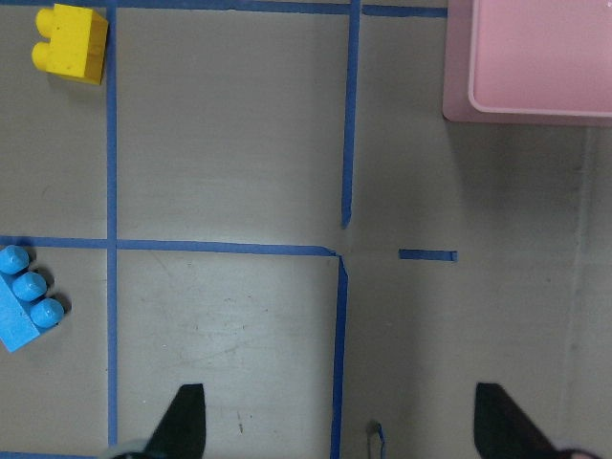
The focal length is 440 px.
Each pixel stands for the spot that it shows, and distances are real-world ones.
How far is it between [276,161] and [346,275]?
0.138 m

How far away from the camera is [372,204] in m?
0.451

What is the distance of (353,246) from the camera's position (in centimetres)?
45.5

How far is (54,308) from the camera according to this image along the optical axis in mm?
446

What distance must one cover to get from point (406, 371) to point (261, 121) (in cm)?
29.9

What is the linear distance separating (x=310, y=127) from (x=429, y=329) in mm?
242

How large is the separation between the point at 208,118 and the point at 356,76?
0.153m

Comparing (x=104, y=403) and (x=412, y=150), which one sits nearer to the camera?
(x=412, y=150)

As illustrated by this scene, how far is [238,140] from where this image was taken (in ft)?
1.466

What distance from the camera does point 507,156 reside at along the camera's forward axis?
0.445 metres

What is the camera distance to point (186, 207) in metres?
0.454

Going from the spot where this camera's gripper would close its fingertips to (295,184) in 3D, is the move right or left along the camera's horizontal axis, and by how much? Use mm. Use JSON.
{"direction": "left", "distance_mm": 25}

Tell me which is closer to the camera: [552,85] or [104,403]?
[552,85]

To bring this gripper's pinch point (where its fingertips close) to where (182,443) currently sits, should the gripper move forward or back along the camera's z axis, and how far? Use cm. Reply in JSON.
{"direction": "back", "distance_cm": 4.0}

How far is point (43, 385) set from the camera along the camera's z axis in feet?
1.553

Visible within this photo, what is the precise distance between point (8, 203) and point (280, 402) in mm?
351

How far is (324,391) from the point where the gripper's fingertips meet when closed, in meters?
0.330

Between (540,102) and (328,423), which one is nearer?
(540,102)

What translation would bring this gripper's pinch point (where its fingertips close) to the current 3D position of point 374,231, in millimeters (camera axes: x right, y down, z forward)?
(55, -57, 294)

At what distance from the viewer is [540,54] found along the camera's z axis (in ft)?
1.420

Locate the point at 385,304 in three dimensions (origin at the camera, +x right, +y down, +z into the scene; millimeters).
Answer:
(80, 76, 461)

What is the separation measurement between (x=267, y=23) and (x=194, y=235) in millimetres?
224

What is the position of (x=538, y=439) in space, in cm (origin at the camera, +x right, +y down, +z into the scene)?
(5.8, 5.2, 11.1)

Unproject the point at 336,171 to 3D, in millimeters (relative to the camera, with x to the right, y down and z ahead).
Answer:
(28, -60, 449)

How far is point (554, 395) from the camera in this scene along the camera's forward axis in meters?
0.468
